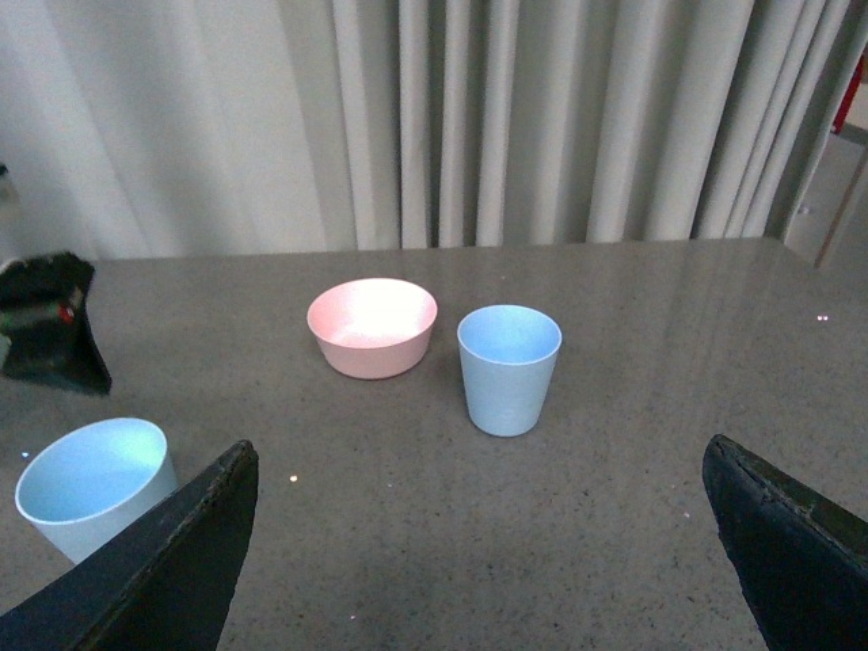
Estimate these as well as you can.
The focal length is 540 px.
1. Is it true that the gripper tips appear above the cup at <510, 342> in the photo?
No.
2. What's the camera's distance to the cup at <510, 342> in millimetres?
447mm.
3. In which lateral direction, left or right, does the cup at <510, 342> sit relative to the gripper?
Right.
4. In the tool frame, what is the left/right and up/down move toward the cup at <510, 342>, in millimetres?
Right: 54mm and down: 162mm.
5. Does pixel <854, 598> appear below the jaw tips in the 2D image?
Yes.
